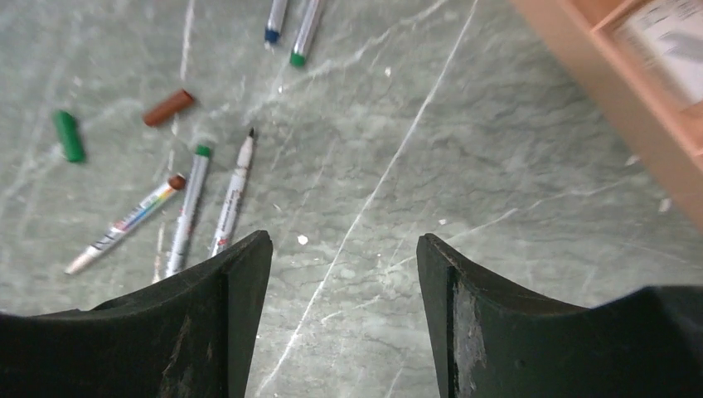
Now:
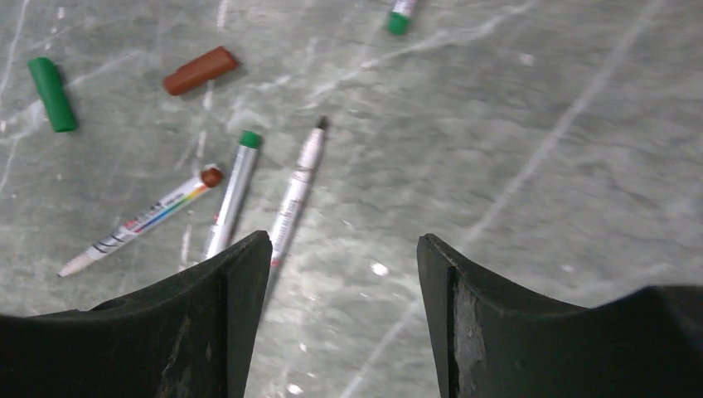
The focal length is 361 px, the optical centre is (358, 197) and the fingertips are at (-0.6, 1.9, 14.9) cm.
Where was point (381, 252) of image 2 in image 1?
[302, 226]
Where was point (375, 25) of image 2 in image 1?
[284, 62]
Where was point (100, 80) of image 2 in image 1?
[101, 123]
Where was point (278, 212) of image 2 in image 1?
[224, 201]
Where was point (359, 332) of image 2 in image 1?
[292, 294]
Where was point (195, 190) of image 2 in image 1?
[164, 192]
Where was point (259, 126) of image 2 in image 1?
[211, 142]
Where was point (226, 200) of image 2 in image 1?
[187, 197]
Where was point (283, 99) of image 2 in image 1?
[226, 121]
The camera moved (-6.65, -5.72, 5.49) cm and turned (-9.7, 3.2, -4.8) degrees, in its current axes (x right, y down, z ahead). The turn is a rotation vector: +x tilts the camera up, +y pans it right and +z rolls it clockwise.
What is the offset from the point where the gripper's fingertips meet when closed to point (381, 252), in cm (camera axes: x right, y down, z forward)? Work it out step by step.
Same point in image 1: (302, 226)
Lens distortion: small
Corrected for the turn = (302, 226) rotated by (9.7, -3.2, 4.8) degrees = (281, 159)
Disparity in x = 281 - 381 = -100 px
Pixels from centre = 281 - 358 = -77 px
Depth = (focal length * move right - pixels from centre * move ahead) / disparity = (361 * (-6.65) - (-77) * 5.49) / (-100) = (-2400.65 - (-422.73)) / (-100) = -1977.92 / (-100) = 19.8 cm
Right of the camera = (x - centre x) * depth / focal length = (381 - 358) * 19.8 / 361 = 1.3 cm
Down from the camera = (y - centre y) * depth / focal length = (252 - 197) * 19.8 / 361 = 3.0 cm
Offset = (right, down, depth) - fingertips = (1.3, 3.0, 19.8) - (-0.6, 1.9, 14.9) = (1.9, 1.1, 4.9) cm
Between the fingers? no
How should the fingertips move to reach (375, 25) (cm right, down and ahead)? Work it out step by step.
Same point in image 1: (284, 62)
Lens distortion: small
Corrected for the turn = (284, 62) rotated by (9.7, -3.2, 4.8) degrees = (271, -23)
Disparity in x = 271 - 375 = -104 px
Pixels from centre = 271 - 358 = -87 px
Depth = (focal length * move right - pixels from centre * move ahead) / disparity = (361 * (-6.65) - (-87) * 5.49) / (-104) = (-2400.65 - (-477.63)) / (-104) = -1923.02 / (-104) = 18.5 cm
Right of the camera = (x - centre x) * depth / focal length = (375 - 358) * 18.5 / 361 = 0.9 cm
Down from the camera = (y - centre y) * depth / focal length = (25 - 197) * 18.5 / 361 = -8.8 cm
Offset = (right, down, depth) - fingertips = (0.9, -8.8, 18.5) - (-0.6, 1.9, 14.9) = (1.5, -10.7, 3.6) cm
Between the fingers? no
